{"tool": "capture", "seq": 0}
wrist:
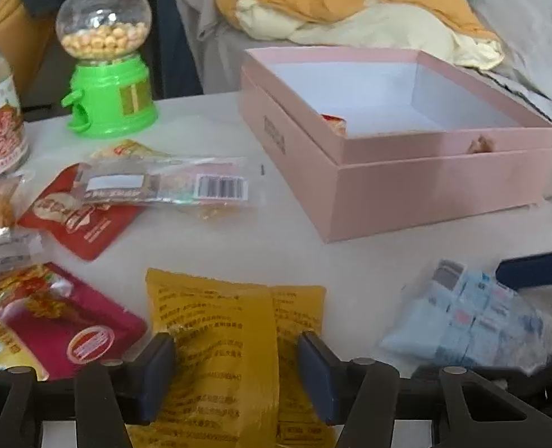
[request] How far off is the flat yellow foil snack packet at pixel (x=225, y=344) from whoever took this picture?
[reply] About 0.137 m
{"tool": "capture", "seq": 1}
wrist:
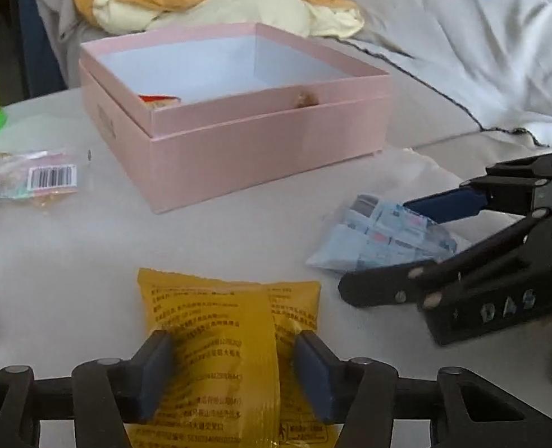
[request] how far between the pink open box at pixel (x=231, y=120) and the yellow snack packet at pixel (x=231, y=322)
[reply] About 0.139 m
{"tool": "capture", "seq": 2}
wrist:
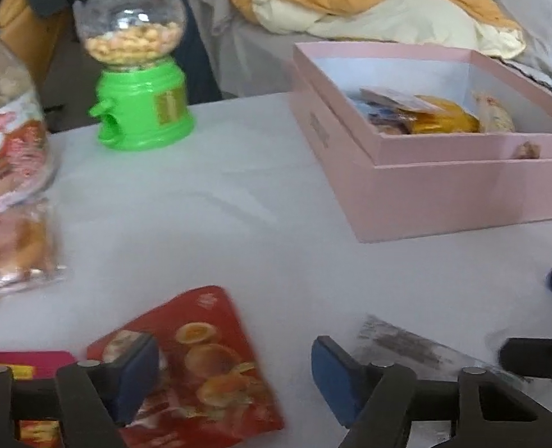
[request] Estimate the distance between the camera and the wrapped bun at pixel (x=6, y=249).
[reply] About 0.200 m
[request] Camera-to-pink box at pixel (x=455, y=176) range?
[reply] About 0.222 m
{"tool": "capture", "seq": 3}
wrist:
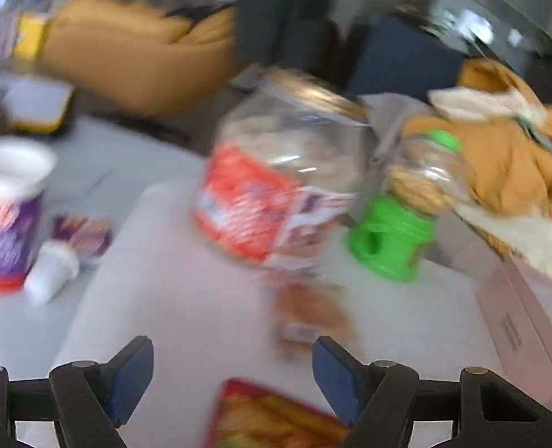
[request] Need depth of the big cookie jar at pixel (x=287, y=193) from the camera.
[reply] About 0.294 m
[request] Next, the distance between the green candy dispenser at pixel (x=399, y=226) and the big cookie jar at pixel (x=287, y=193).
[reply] About 0.151 m
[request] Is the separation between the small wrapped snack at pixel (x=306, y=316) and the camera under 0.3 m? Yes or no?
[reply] Yes
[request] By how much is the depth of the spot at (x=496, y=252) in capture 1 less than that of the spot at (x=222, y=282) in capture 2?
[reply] 0.063 m
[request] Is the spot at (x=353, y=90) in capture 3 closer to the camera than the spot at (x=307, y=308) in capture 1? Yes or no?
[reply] No
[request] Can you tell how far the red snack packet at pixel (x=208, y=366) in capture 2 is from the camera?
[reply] About 0.157 m
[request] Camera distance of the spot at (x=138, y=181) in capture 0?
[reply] About 0.242 m
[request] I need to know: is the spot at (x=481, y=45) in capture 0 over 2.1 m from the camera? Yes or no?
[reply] No
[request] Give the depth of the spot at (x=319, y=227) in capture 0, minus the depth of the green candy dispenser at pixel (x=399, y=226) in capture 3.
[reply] -0.140 m
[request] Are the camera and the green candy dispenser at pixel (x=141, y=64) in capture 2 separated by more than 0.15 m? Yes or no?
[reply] Yes
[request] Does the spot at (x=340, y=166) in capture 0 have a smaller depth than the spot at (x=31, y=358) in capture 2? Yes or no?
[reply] No
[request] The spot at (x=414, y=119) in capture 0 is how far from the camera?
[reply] About 0.414 m
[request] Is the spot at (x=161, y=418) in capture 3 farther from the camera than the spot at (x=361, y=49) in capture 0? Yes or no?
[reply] No
